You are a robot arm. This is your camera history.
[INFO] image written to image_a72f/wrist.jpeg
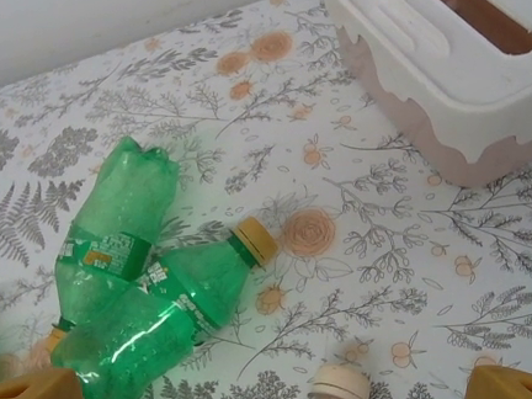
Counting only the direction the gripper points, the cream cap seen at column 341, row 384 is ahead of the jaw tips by 12.8 cm.
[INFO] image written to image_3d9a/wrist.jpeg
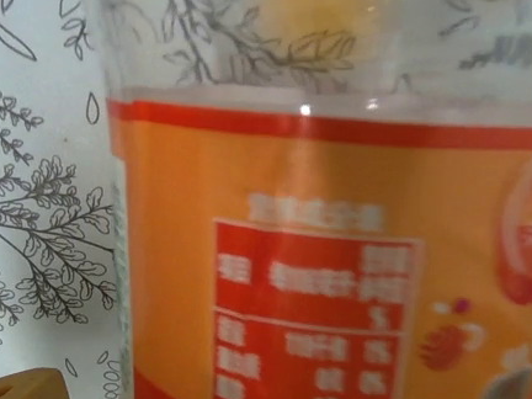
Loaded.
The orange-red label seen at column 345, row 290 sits 5.0 cm from the gripper's fingertips.
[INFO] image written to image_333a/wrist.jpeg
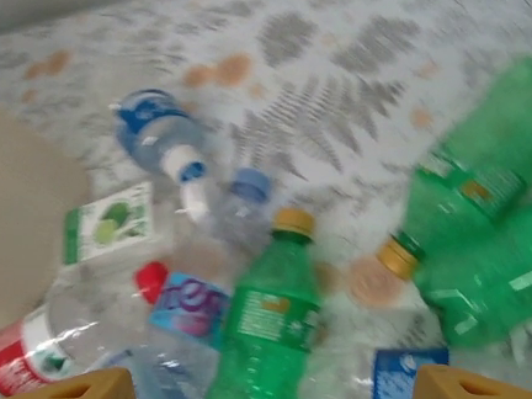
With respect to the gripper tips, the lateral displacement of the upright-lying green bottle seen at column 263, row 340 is 0.5 cm to the left.
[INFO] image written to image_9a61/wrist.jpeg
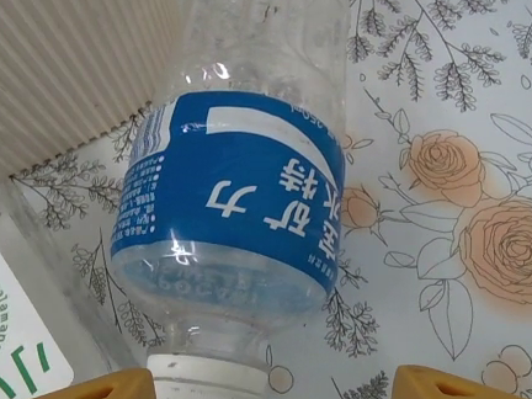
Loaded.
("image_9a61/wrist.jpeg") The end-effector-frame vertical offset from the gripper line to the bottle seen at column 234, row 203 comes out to 2.4 cm up.
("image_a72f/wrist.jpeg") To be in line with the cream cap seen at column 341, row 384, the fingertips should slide 3.8 cm to the right.
